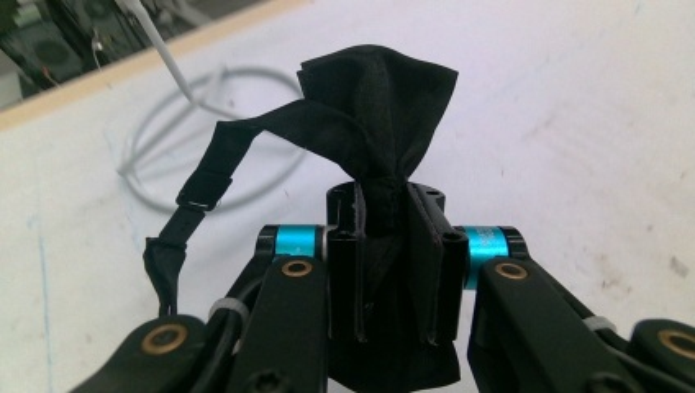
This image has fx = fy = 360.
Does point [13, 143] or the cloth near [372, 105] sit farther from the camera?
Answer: point [13, 143]
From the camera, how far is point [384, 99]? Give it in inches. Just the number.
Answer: 3.5
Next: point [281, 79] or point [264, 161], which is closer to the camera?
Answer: point [264, 161]
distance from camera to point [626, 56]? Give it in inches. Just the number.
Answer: 9.7
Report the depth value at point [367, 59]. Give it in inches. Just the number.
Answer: 3.5
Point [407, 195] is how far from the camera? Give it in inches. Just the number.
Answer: 3.6
